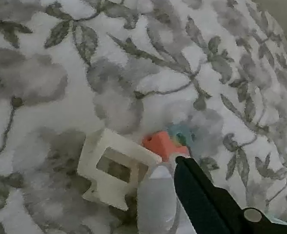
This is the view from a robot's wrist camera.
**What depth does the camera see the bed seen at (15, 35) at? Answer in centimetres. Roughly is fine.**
18

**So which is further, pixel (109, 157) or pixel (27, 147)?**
pixel (109, 157)

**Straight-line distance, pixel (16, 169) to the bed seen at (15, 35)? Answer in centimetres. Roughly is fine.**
11

